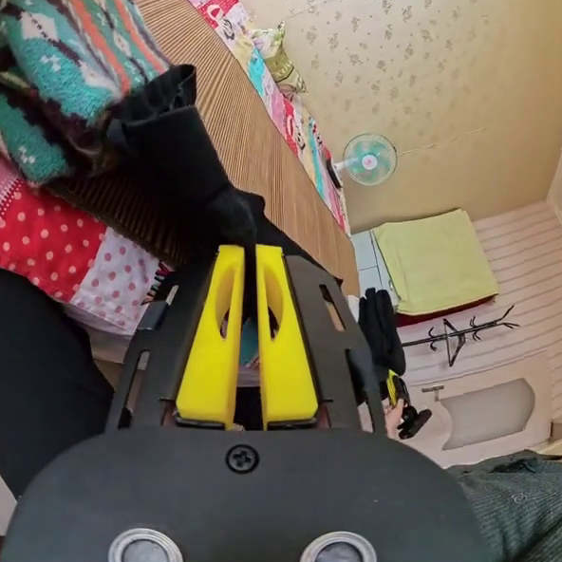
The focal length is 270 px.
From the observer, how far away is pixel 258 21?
4.285ft

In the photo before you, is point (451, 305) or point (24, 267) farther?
point (451, 305)

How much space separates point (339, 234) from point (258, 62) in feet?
4.037

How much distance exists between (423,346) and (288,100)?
291.0cm

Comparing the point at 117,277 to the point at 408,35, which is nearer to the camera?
the point at 117,277

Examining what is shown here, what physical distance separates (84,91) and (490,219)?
4319 millimetres

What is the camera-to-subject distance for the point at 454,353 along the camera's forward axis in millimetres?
2706

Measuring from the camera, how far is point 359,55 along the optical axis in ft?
5.104

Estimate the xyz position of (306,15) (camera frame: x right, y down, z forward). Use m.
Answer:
(0.234, -1.837, 1.289)

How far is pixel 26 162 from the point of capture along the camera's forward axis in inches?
6.87

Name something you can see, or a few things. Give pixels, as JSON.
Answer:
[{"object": "black pants", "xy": [175, 151]}]

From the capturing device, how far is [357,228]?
333.4 cm

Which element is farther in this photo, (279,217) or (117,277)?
(279,217)

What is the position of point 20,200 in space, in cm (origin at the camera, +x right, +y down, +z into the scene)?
(-29.4, -8.3, 20.1)

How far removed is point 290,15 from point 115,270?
2.090m

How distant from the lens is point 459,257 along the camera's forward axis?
9.167ft

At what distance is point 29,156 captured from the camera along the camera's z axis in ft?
0.570

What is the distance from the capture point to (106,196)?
0.312 meters
